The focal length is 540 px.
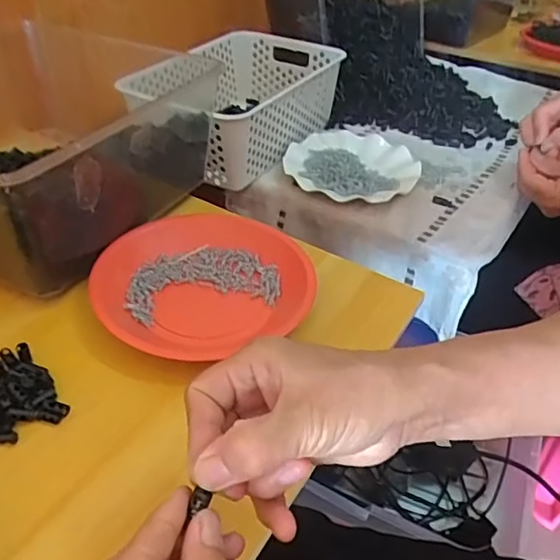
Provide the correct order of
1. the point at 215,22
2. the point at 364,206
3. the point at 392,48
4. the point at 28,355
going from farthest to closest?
1. the point at 215,22
2. the point at 392,48
3. the point at 364,206
4. the point at 28,355

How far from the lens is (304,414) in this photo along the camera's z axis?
0.249 metres

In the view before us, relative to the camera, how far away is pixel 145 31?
1148 millimetres

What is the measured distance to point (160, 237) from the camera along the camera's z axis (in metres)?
0.542

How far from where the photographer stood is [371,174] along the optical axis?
74.2 centimetres

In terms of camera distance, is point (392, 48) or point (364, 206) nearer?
point (364, 206)

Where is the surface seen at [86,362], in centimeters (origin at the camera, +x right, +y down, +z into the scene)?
(-15.6, 6.6, 43.6)

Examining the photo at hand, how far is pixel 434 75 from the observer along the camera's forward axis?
99.6cm

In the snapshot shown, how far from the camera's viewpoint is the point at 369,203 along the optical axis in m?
0.676

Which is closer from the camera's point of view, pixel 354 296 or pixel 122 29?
pixel 354 296

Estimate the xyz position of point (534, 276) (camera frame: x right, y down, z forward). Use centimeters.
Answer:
(33.9, -0.4, 71.8)

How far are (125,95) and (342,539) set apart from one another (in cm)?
57.4

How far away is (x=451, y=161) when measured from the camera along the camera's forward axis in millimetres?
796

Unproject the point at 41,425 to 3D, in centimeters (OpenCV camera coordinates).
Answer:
(-17.2, 10.5, 39.0)

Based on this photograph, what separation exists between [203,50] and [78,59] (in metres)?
0.262

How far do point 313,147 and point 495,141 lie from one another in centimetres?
29.4

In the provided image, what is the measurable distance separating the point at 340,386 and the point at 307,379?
16 millimetres

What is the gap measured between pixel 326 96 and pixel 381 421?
0.697 metres

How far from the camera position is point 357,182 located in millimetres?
702

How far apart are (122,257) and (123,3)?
2.664 ft

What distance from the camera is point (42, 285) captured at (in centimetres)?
46.6

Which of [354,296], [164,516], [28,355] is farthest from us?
[354,296]

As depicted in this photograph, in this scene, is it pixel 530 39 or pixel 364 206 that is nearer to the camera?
pixel 364 206
